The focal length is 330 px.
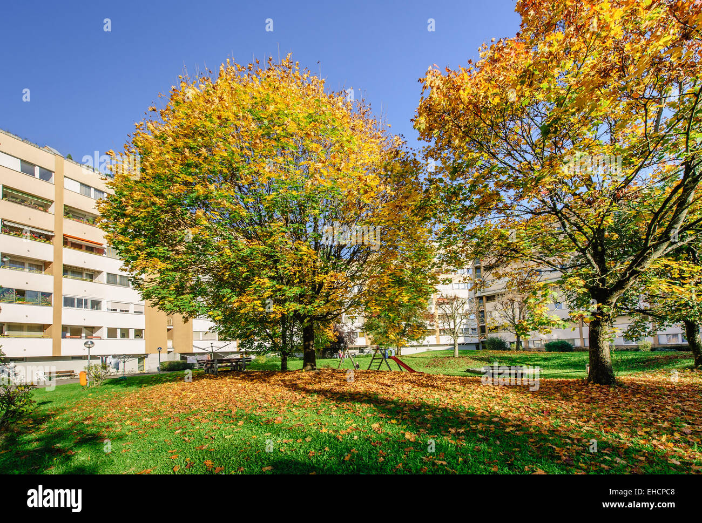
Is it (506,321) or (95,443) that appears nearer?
(95,443)

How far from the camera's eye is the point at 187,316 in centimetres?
1383

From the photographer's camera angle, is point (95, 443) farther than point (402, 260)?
No

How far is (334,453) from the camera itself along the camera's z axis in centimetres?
523

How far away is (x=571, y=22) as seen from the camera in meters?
7.12

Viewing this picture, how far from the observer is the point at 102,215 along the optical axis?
537 inches

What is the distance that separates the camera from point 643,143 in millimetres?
7551

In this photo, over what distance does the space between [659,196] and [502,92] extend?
6103 millimetres

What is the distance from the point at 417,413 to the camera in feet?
24.2

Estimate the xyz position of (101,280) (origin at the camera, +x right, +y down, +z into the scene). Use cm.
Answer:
(-2508, 190, 3278)

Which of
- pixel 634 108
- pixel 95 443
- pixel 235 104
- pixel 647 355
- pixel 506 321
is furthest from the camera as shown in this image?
pixel 506 321

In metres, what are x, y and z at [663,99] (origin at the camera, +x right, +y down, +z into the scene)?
(6.28, -3.27, 6.57)

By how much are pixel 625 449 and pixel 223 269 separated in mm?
12530

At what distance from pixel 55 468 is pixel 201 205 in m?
9.95

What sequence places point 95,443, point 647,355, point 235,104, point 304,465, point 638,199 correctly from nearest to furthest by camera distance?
1. point 304,465
2. point 95,443
3. point 638,199
4. point 235,104
5. point 647,355

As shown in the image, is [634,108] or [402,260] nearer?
[634,108]

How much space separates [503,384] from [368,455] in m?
7.27

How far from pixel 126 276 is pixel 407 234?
113 ft

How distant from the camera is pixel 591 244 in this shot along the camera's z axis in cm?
920

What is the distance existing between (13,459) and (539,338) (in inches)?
1810

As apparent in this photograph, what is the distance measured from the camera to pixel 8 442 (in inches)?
260

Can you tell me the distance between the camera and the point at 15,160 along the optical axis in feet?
89.7

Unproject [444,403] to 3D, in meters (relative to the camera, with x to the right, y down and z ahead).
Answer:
(2.37, 3.61, 8.30)
